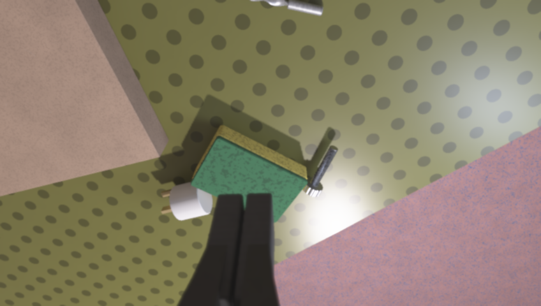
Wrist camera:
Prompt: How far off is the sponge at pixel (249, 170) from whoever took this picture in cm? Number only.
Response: 38.6

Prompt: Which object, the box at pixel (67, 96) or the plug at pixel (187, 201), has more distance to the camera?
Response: plug

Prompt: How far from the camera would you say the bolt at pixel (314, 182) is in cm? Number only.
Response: 40.9

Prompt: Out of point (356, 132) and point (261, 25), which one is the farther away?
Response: point (356, 132)

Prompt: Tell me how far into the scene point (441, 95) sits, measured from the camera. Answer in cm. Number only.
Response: 36.6

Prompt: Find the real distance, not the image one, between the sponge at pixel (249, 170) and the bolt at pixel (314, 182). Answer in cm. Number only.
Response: 7.8

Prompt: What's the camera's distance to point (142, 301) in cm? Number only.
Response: 56.2

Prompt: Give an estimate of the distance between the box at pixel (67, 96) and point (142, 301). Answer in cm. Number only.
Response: 36.1

